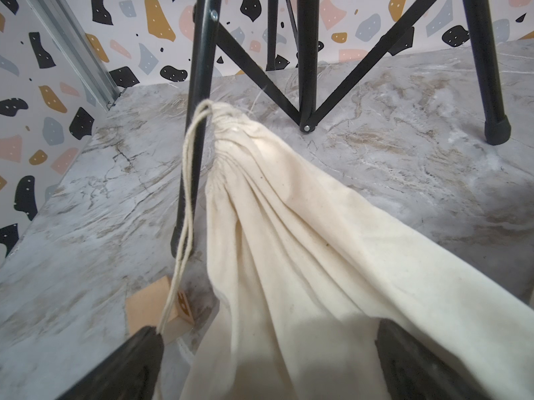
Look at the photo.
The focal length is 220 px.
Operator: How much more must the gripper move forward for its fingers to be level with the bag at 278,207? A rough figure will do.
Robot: 4 centimeters.
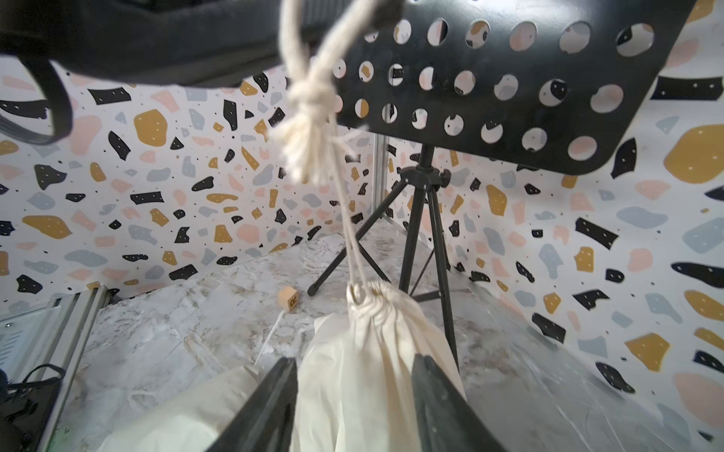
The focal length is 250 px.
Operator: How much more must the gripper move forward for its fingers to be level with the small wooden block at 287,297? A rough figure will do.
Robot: 33 centimeters.
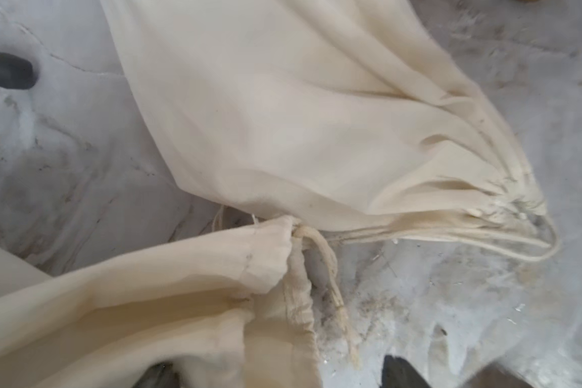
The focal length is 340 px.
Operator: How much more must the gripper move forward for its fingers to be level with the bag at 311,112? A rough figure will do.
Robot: 5 centimeters.
